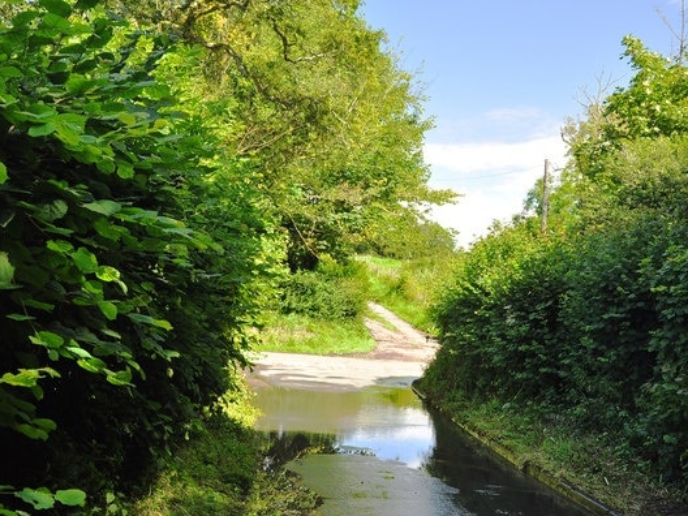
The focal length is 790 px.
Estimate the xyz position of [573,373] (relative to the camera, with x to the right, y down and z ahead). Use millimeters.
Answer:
(4048, 2030, 13799)

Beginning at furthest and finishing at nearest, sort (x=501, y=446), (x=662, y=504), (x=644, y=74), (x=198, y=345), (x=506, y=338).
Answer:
(x=644, y=74)
(x=506, y=338)
(x=501, y=446)
(x=662, y=504)
(x=198, y=345)

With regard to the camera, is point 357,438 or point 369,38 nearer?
point 357,438

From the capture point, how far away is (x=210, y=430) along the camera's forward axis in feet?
34.3

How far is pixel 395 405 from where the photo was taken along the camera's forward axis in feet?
67.8

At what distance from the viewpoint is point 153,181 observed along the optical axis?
171 inches

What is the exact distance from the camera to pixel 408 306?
5010 centimetres

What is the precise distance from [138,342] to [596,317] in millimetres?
9908

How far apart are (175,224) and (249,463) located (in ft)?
27.0

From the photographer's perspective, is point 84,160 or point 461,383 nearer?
point 84,160

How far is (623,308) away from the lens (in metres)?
11.7

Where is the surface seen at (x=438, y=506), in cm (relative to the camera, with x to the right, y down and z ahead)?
(123, 324, 1022)

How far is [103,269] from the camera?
2745 mm

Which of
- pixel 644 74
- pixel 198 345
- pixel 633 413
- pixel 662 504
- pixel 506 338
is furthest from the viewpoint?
pixel 644 74

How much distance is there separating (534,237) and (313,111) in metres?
7.54

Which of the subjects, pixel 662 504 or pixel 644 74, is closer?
pixel 662 504

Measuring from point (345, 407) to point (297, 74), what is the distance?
832cm

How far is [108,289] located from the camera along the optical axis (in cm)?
345

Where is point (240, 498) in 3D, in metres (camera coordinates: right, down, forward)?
(-1.22, 2.82, 9.19)

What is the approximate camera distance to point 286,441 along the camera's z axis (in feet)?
46.8

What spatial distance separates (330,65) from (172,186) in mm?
15273

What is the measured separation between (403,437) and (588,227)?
7258mm

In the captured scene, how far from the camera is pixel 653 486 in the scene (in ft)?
32.6
